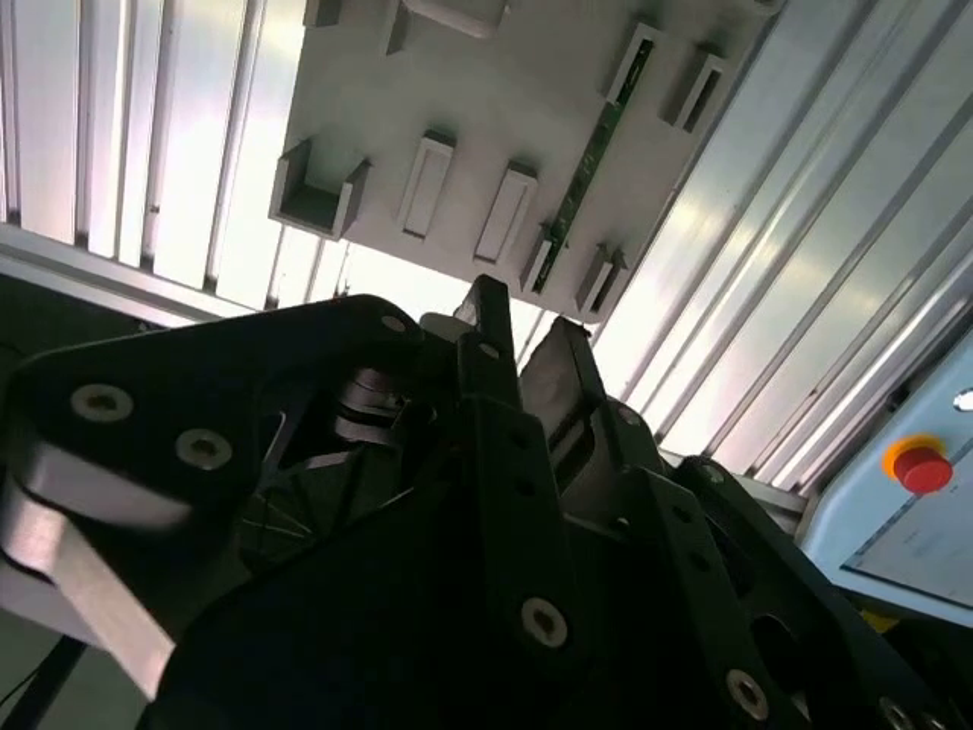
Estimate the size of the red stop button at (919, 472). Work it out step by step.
Physical size ~ 2.8 cm
Edges: (905, 487), (938, 454)
Size in the image = sqrt((938 - 905)**2 + (487 - 454)**2) = 47 px
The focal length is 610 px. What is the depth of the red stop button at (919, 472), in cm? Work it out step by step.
Depth = focal length * physical size / size in the image = 610 * 2.8 / 47 = 36.3 cm
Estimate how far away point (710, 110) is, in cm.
28.7
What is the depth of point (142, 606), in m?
0.062
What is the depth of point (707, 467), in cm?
12.3
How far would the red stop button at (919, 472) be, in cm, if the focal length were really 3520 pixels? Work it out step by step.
Depth = focal length * physical size / size in the image = 3520 * 2.8 / 47 = 209.7 cm
